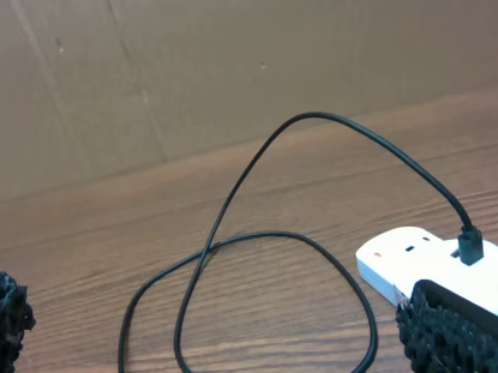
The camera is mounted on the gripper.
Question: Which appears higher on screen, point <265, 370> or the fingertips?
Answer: the fingertips

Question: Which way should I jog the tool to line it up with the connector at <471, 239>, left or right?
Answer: right

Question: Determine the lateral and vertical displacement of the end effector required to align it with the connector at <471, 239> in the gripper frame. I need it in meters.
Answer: right 0.147, down 0.068

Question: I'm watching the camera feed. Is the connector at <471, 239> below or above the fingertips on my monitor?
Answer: above

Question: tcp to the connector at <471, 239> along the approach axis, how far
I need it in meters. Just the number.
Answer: 0.116

